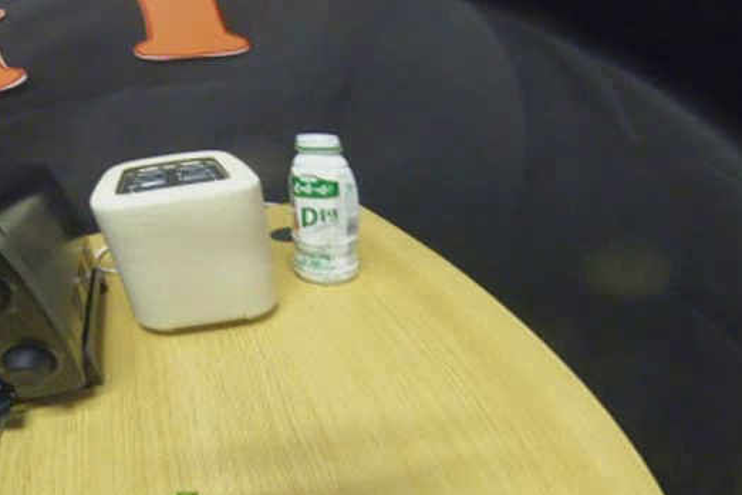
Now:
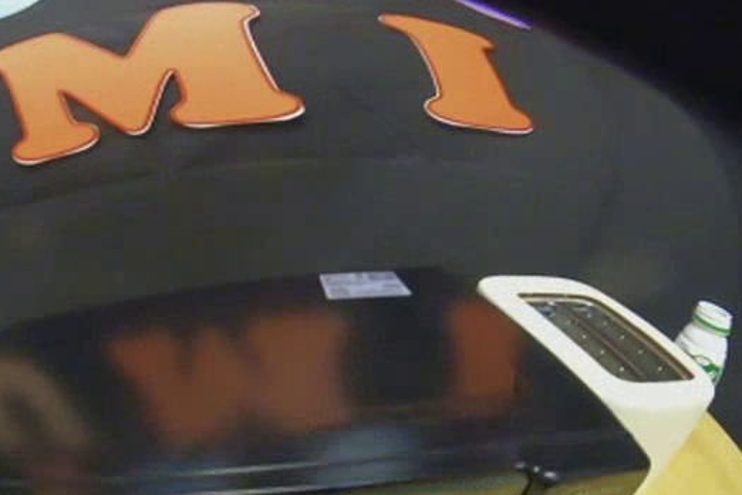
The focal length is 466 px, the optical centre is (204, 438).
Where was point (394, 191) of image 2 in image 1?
[102, 117]
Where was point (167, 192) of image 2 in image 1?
out of view
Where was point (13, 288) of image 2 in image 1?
out of view
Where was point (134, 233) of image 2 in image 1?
out of view
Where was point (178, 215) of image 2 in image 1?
out of view
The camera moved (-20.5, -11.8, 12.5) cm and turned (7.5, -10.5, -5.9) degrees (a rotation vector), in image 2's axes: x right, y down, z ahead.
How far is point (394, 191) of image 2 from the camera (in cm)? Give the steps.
Same point in image 1: (102, 117)
Lens distortion: too large to triangulate
Depth ≈ 41.5 cm
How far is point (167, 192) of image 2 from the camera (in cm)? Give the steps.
Same point in image 1: out of view, so can't triangulate
Depth ≈ 44.3 cm
